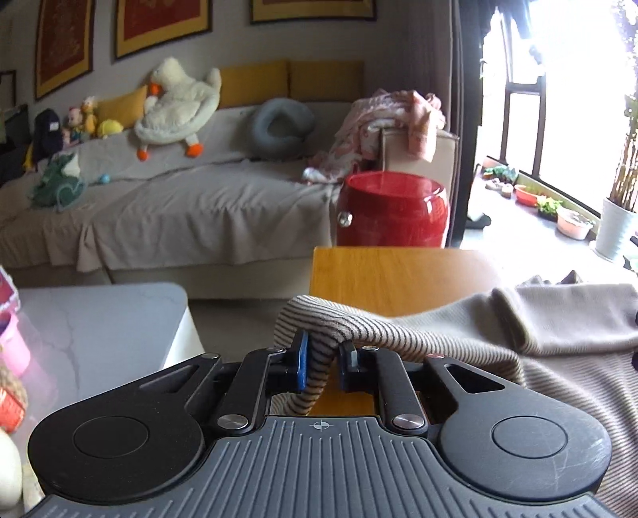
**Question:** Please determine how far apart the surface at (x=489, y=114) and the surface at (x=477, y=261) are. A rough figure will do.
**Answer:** 394cm.

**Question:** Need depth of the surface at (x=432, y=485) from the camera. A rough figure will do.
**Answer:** 4cm.

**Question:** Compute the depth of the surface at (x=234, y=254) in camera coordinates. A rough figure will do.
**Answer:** 95cm.

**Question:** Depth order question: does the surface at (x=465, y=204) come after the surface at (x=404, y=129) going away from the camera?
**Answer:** Yes.

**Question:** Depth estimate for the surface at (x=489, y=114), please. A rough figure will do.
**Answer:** 313cm.

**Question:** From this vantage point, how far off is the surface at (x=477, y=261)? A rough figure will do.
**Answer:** 39cm.

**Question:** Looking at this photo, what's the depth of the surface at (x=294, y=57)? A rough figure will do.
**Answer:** 134cm.

